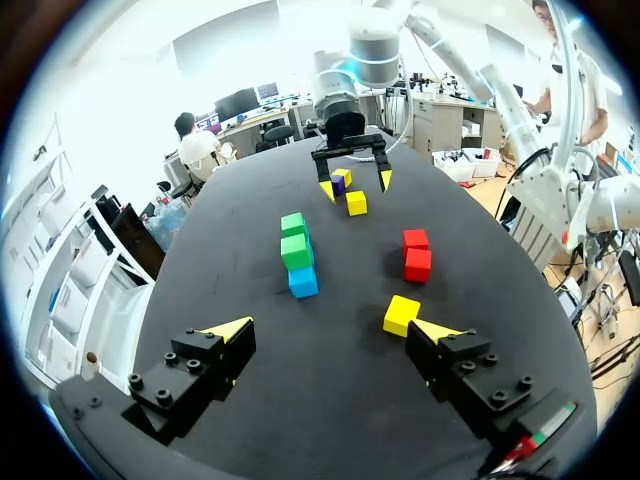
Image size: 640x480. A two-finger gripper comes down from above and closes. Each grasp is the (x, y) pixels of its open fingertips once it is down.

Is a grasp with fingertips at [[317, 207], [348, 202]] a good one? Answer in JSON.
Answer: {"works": false, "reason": "misses"}

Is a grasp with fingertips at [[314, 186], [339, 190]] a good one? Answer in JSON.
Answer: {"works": false, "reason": "blocked"}

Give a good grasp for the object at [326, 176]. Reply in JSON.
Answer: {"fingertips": [[314, 189], [338, 185]]}

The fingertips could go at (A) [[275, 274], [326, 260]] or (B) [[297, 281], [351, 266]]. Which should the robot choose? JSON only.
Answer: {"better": "A", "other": "slips"}

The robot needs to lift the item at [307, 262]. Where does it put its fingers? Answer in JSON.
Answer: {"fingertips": [[280, 271], [320, 263]]}

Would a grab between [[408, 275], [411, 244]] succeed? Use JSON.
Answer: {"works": false, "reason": "too_narrow"}

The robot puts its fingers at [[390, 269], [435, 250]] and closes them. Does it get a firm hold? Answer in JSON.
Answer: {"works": true}

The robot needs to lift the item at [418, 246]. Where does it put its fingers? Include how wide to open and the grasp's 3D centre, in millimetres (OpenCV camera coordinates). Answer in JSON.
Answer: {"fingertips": [[396, 258], [434, 260]], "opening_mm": 54, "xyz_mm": [115, 20, 265]}

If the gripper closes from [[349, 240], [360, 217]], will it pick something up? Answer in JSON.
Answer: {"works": false, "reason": "misses"}

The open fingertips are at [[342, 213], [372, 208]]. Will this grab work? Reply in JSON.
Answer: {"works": true}

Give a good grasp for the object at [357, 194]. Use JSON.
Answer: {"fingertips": [[342, 209], [371, 205]]}

